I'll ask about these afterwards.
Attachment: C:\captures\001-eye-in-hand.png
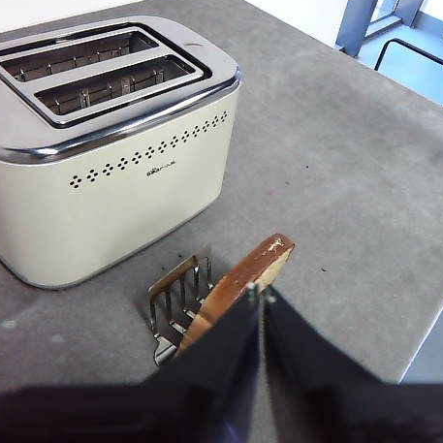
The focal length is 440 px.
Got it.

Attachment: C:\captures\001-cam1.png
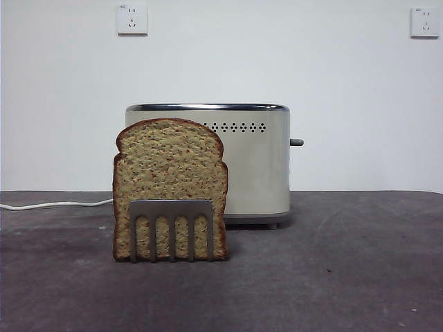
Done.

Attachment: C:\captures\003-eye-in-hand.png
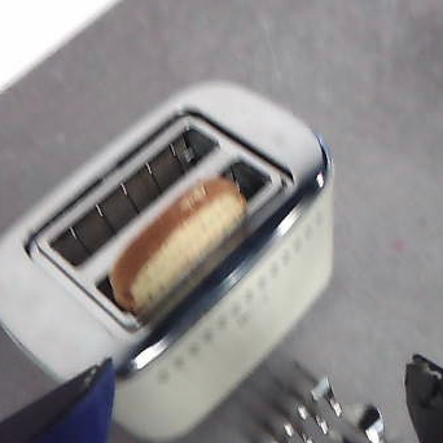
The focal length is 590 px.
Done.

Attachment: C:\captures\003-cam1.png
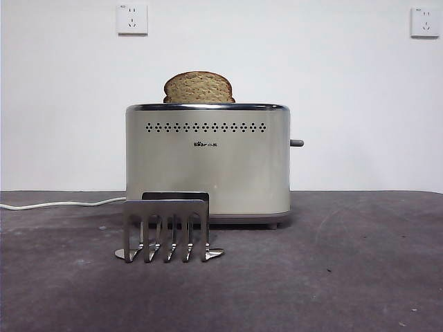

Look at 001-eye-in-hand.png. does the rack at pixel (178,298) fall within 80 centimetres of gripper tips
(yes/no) Yes.
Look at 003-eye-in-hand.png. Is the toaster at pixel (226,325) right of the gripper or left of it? Left.
